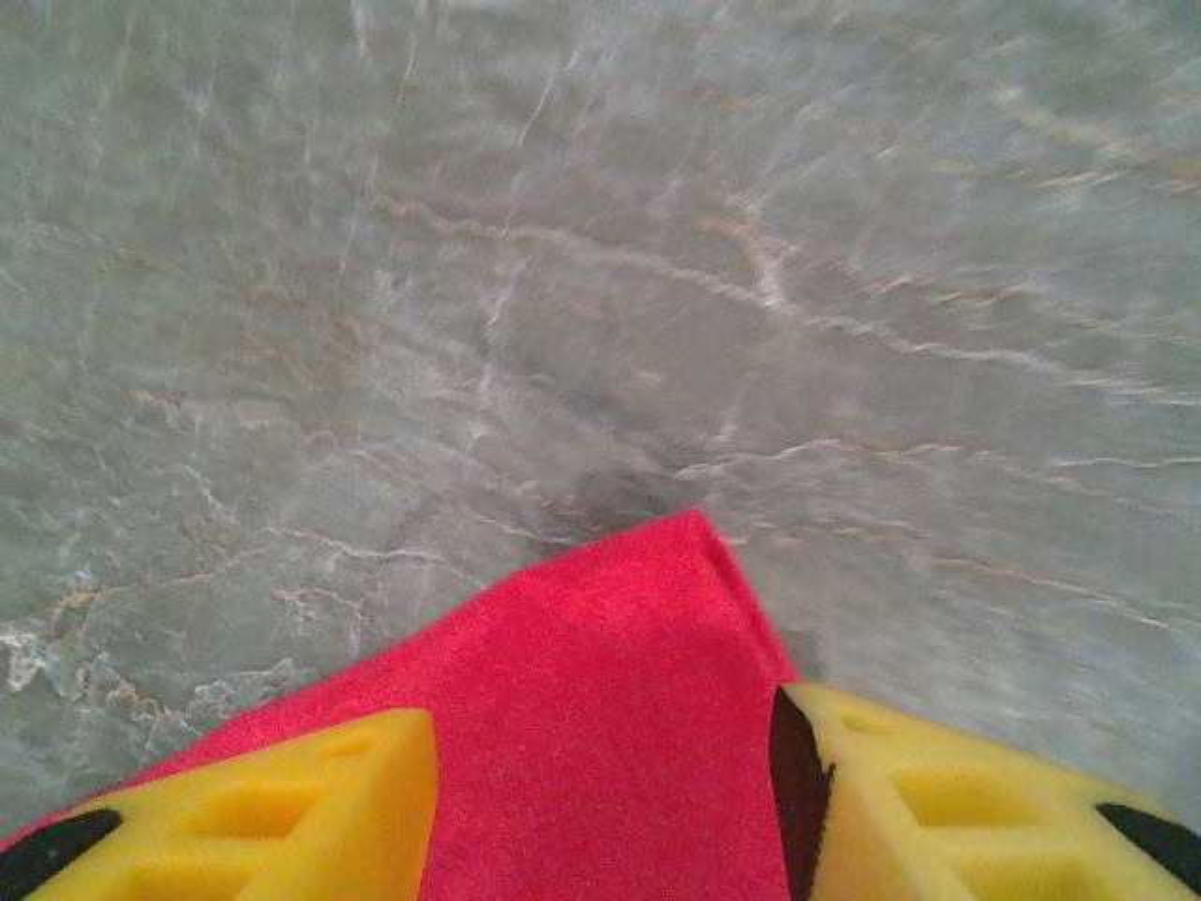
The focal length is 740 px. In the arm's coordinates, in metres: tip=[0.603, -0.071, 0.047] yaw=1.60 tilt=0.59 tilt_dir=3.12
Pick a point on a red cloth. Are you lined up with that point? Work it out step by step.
Red cloth: pixel (597, 689)
Going straight down, the gripper lands at: (597, 694)
Gap right in the picture ≈ 0.000 m
Gap up in the picture ≈ 0.001 m
Picture right, in the arm's axes = (cos(yaw), sin(yaw)) = (cos(1.60), sin(1.60)) = (-0.029, 1.000)
Picture up, in the arm's axes = (-sin(yaw), cos(yaw)) = (-1.000, -0.029)
Move = gap right × picture right + gap up × picture up = 0.000 × (-0.029, 1.000) + 0.001 × (-1.000, -0.029) = (-0.001, 0.000) m
New position = tip + move = (0.603, -0.071) + (-0.001, 0.000) = (0.602, -0.071) m
Distance to move = √((-0.001)² + 0.000²) = 0.001 m
Lined up (within 0.02 m)? 0.001 < 0.02, so yes
